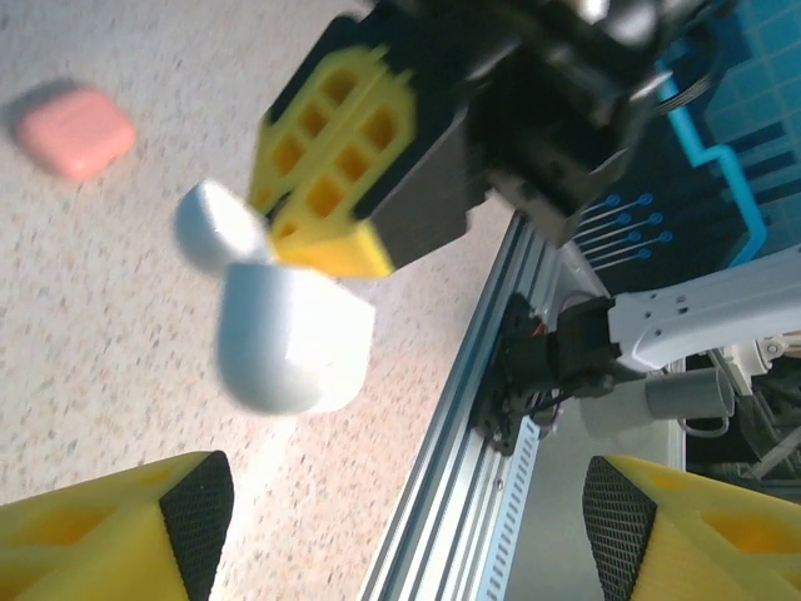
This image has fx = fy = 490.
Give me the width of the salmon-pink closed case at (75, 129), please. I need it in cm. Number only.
5.7

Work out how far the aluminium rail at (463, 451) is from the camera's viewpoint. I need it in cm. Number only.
47.7

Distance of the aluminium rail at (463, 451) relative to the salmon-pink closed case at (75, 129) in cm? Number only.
40.3

